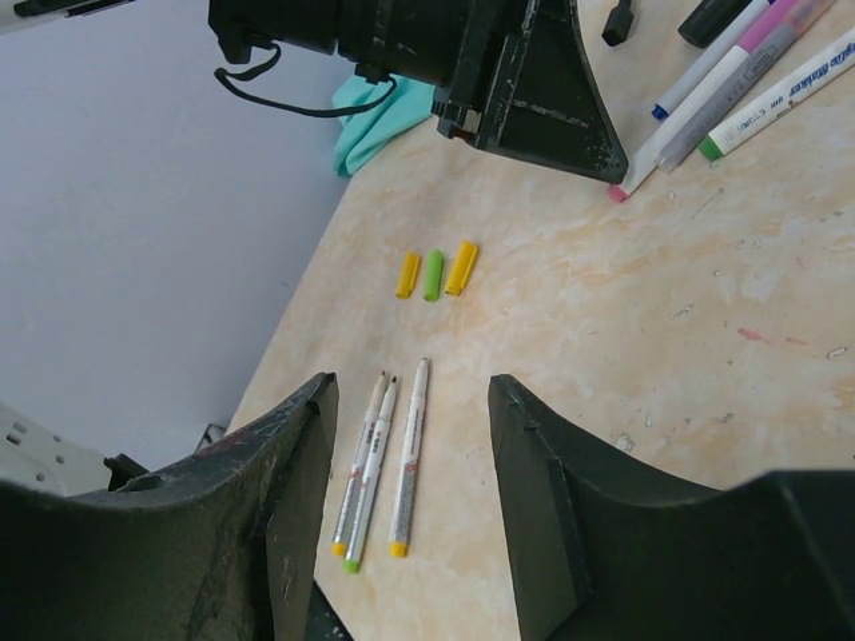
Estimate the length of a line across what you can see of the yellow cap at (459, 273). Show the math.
Physical span ~ 4.0 cm
Edge pixels: (452, 294), (472, 243)
Span in the image = sqrt((472 - 452)**2 + (294 - 243)**2) = 55 px
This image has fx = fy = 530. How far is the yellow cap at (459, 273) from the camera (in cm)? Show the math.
Distance from the camera = focal length * physical span / span in the image = 530 * 4.0 / 55 = 38.5 cm
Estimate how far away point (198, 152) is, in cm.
64.9
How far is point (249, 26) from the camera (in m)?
0.233
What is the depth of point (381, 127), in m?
0.619
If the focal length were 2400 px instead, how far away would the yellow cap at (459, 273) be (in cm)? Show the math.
Distance from the camera = focal length * physical span / span in the image = 2400 * 4.0 / 55 = 174.5 cm
